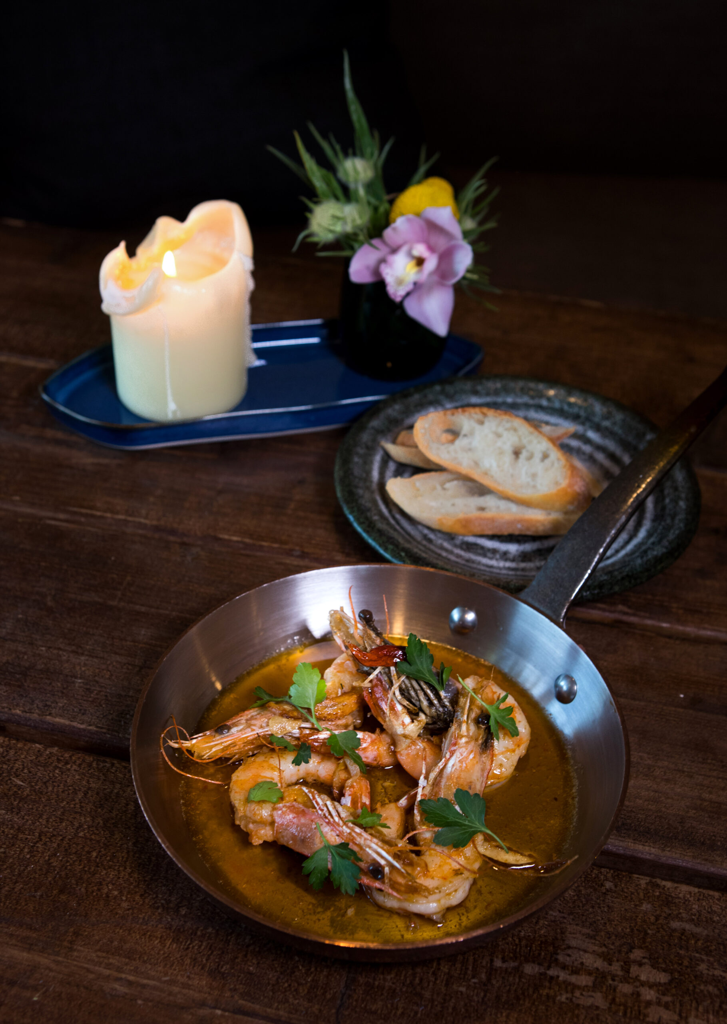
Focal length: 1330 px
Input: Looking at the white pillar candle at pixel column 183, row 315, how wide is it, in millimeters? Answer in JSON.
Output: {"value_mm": 79}
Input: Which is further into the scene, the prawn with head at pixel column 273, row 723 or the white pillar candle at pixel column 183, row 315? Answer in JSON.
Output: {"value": "white pillar candle"}
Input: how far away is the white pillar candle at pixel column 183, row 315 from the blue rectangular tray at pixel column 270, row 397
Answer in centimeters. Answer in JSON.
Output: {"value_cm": 9.4}
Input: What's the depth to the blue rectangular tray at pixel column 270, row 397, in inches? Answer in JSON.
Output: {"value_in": 30.0}
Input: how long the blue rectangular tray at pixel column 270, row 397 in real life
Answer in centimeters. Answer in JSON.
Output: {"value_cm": 24.3}
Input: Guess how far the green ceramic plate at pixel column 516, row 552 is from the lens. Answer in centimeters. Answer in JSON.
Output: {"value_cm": 65.8}
